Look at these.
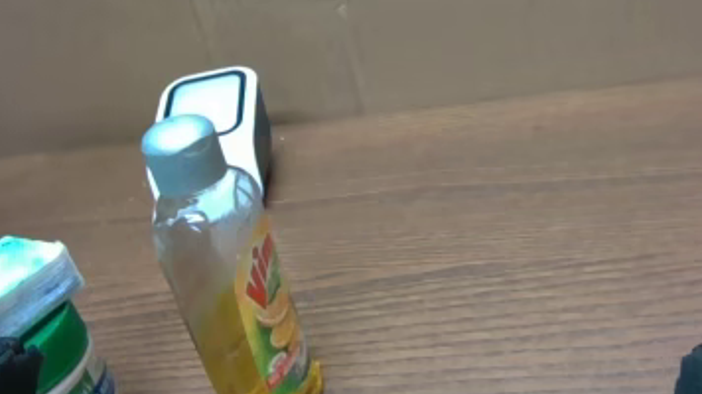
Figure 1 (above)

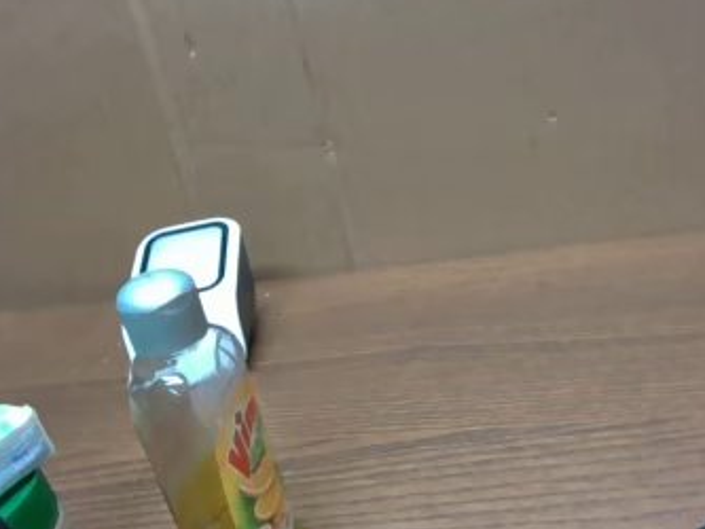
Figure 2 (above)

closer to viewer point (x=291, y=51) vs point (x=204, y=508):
point (x=204, y=508)
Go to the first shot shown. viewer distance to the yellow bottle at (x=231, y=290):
28.4 centimetres
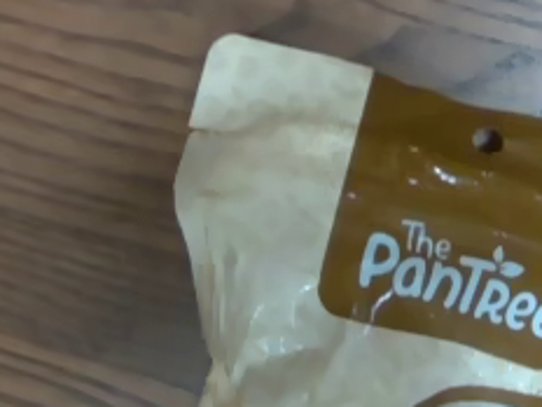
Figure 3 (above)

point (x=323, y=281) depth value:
18.2 centimetres
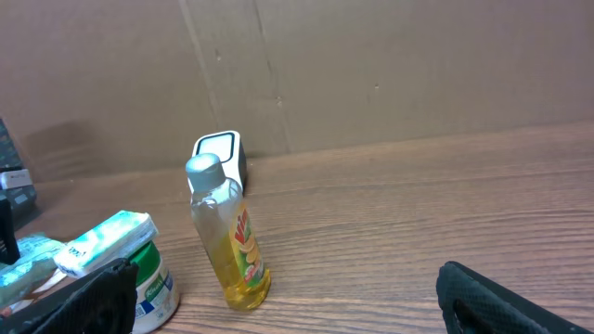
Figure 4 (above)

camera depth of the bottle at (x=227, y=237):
27.2 centimetres
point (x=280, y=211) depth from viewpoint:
46.2 centimetres
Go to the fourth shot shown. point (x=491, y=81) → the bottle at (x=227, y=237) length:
51.8 centimetres
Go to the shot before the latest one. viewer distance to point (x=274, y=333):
18.5 centimetres
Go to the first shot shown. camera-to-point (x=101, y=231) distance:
55.8 centimetres
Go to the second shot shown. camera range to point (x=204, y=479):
27.8 centimetres
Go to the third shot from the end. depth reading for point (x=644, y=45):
51.8 centimetres
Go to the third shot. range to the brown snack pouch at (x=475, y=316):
18.3 centimetres
